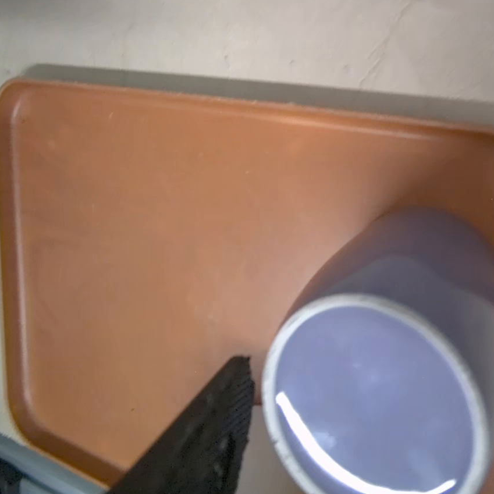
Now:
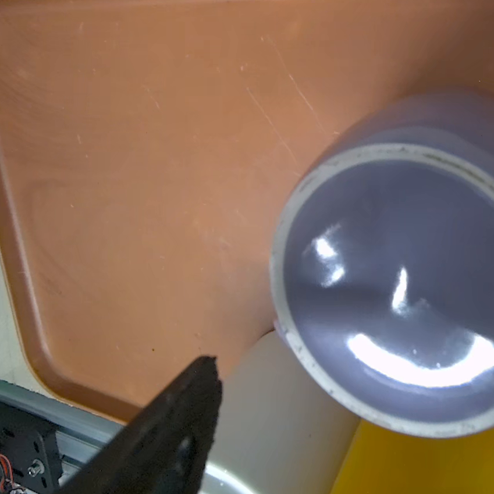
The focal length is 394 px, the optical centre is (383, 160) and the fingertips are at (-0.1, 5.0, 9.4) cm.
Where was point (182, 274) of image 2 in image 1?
[169, 342]
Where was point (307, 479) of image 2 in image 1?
out of view
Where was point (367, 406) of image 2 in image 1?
out of view
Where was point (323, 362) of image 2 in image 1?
[296, 464]
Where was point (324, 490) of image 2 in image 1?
out of view
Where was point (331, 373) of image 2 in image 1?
[305, 470]
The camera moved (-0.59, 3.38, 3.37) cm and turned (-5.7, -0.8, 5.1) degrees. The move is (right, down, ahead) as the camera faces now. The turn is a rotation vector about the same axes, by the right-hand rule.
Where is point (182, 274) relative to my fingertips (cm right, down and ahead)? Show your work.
Match in image 1: (169, 342)
Lens distortion: small, but non-square pixels can throw off triangulation
Depth by eye ≈ 24.1 cm
Right of the camera ≈ -12.3 cm
Down from the camera ≈ 6.5 cm
Offset = (right, down, depth) − fingertips = (-12.3, 6.5, 24.1) − (-0.1, 5.0, 9.4) = (-12.2, 1.5, 14.7) cm
Would closing now pinch that exact spot? no
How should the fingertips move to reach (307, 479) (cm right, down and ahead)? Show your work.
Match in image 1: out of view, so can't triangulate
Depth by eye ≈ 16.0 cm
Right of the camera ≈ -3.1 cm
Down from the camera ≈ 12.1 cm
Offset = (right, down, depth) − fingertips = (-3.1, 12.1, 16.0) − (-0.1, 5.0, 9.4) = (-3.0, 7.1, 6.6) cm
Would closing now pinch that exact spot? no
